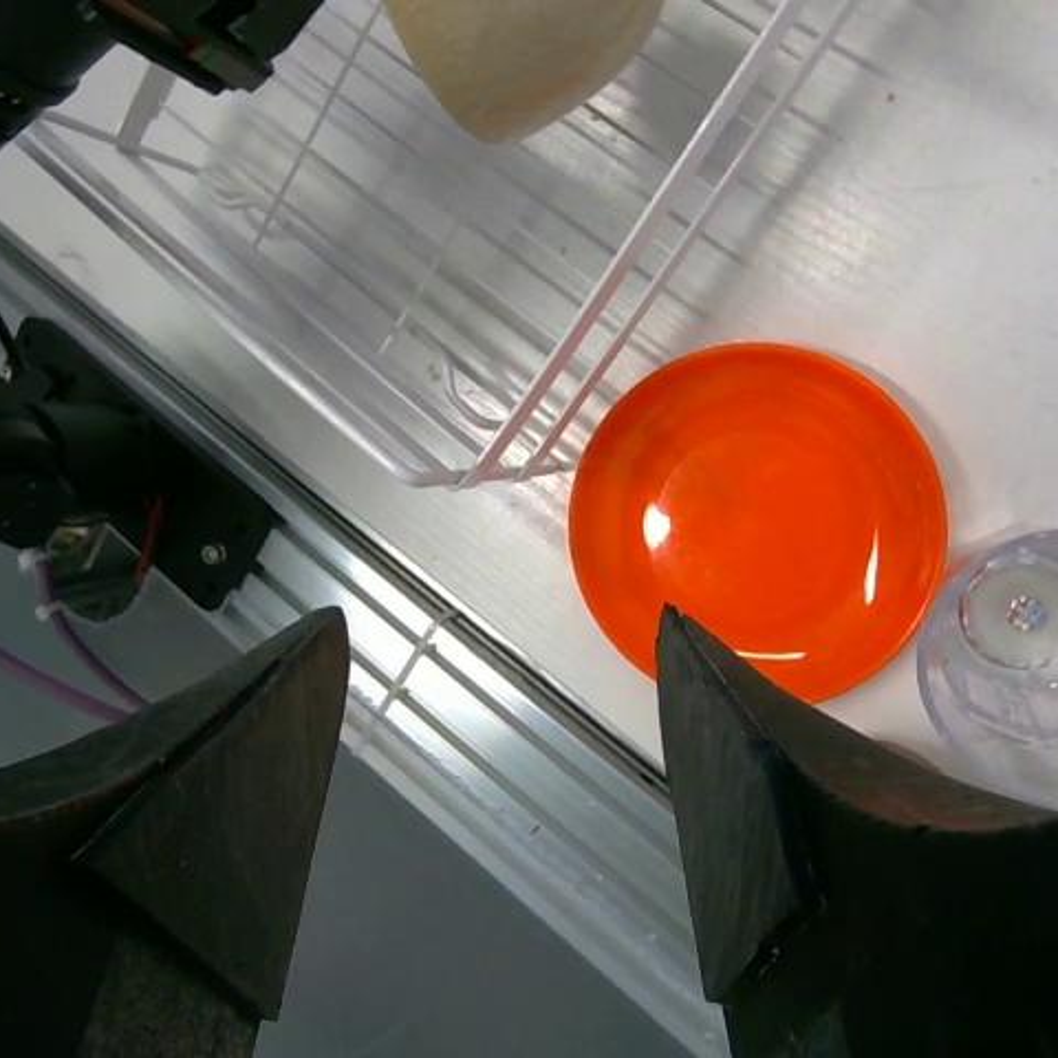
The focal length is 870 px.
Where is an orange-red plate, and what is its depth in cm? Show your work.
Pixel: (759, 490)
Opposite edges: (576, 485), (945, 549)
Apparent size = sqrt((945 - 576)^2 + (549 - 485)^2) = 375 px
Real size ≈ 14.9 cm
Depth = focal length * real size / apparent size = 870 * 14.9 / 375 = 34.6 cm
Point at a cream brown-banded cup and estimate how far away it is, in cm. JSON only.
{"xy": [508, 67], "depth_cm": 23.1}
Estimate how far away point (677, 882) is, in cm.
39.9
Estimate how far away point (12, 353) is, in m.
0.503
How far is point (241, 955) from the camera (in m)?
0.096
